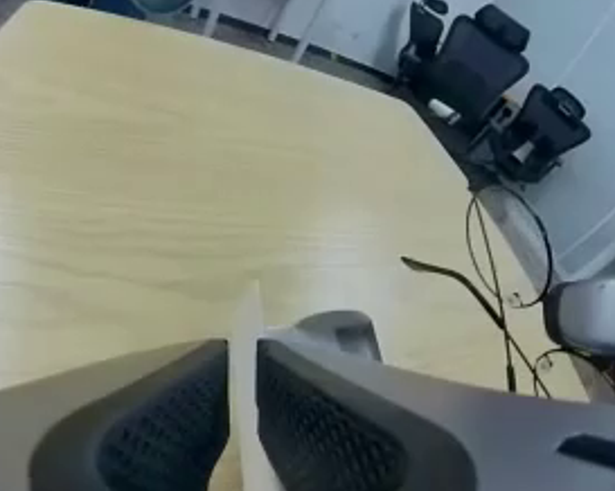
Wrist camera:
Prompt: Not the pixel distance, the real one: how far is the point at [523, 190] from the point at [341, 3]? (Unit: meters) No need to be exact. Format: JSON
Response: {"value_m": 2.47}

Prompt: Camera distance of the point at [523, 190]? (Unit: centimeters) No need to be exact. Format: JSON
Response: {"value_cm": 305}

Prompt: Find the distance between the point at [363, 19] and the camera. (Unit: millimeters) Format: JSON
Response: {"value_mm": 2933}

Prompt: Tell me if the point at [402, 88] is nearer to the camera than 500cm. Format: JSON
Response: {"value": true}

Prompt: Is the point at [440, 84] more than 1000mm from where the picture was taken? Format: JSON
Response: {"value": true}

